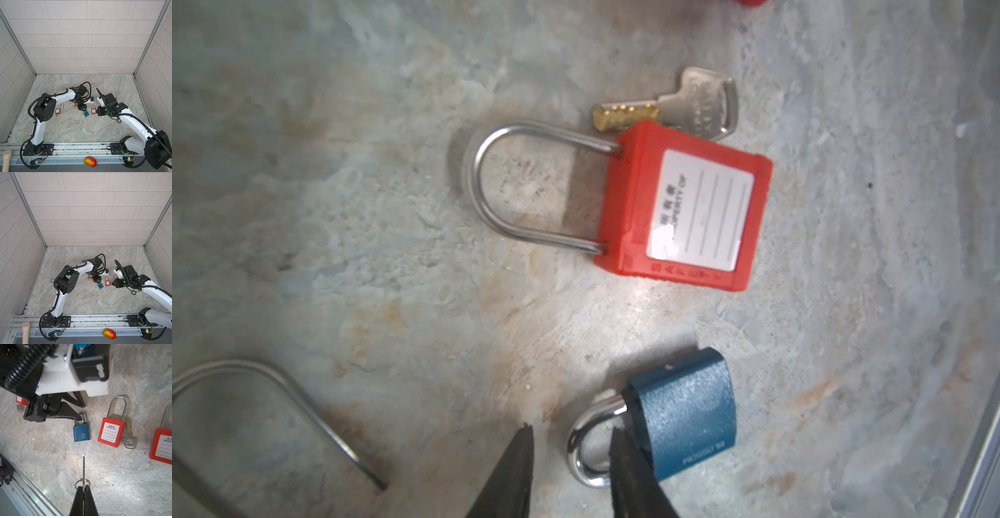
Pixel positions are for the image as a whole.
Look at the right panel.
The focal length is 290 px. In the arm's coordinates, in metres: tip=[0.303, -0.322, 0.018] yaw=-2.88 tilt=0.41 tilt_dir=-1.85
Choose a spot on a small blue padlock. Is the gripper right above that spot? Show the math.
Small blue padlock: at (688, 412)
Spot straight below the gripper: (562, 423)
Offset right in the picture ~ 0.043 m
Offset up in the picture ~ 0.005 m
Picture right, in the arm's axes = (cos(yaw), sin(yaw)) = (cos(-2.88), sin(-2.88)) = (-0.966, -0.259)
Picture up, in the arm's axes = (-sin(yaw), cos(yaw)) = (0.259, -0.966)
Move = offset right * picture right + offset up * picture up = 0.043 * (-0.966, -0.259) + 0.005 * (0.259, -0.966) = (-0.040, -0.016) m
Target = tip + move = (0.303, -0.322) + (-0.040, -0.016) = (0.263, -0.338) m
Distance to move = sqrt((-0.040)**2 + (-0.016)**2) = 0.043 m
Lined up (within 0.02 m)? 0.043 >= 0.02, so no
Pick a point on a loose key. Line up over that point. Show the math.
Loose key: at (688, 105)
Spot straight below the gripper: (562, 423)
Offset right in the picture ~ 0.043 m
Offset up in the picture ~ 0.103 m
Picture right, in the arm's axes = (cos(yaw), sin(yaw)) = (cos(-2.88), sin(-2.88)) = (-0.966, -0.259)
Picture up, in the arm's axes = (-sin(yaw), cos(yaw)) = (0.259, -0.966)
Move = offset right * picture right + offset up * picture up = 0.043 * (-0.966, -0.259) + 0.103 * (0.259, -0.966) = (-0.015, -0.111) m
Target = tip + move = (0.303, -0.322) + (-0.015, -0.111) = (0.288, -0.433) m
Distance to move = sqrt((-0.015)**2 + (-0.111)**2) = 0.112 m
Lined up already (within 0.02 m)? 0.112 >= 0.02, so no
